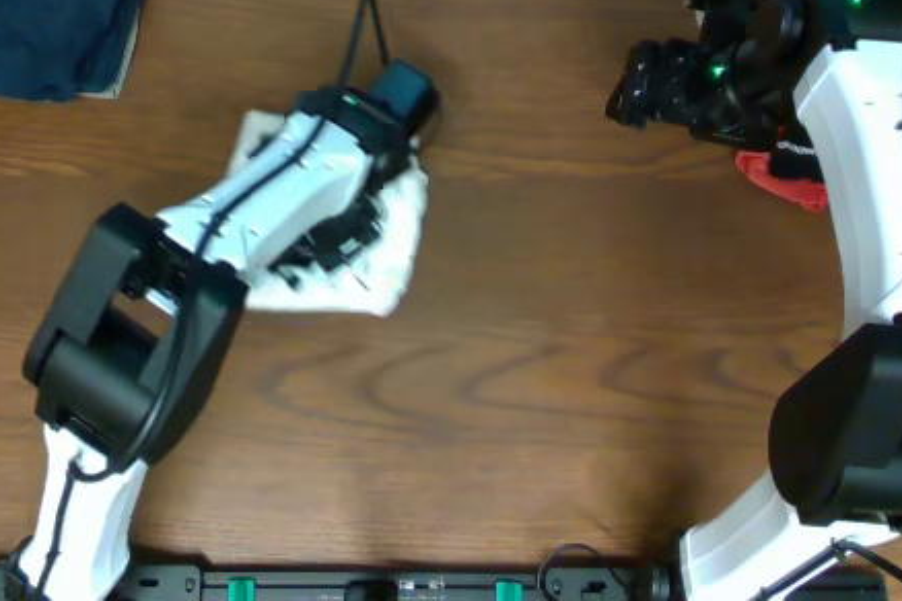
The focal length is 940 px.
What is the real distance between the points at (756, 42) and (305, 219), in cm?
30.3
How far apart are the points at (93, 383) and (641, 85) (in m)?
0.477
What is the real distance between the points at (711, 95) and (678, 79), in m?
0.034
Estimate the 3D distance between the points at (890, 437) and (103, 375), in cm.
39.5
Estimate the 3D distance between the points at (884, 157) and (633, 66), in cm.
26.6
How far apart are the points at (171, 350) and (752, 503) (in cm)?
38.0
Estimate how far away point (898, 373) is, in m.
0.427
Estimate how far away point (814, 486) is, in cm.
47.3
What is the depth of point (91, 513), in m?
0.580
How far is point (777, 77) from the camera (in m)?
0.582
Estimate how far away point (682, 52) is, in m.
0.718
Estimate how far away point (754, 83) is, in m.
0.640
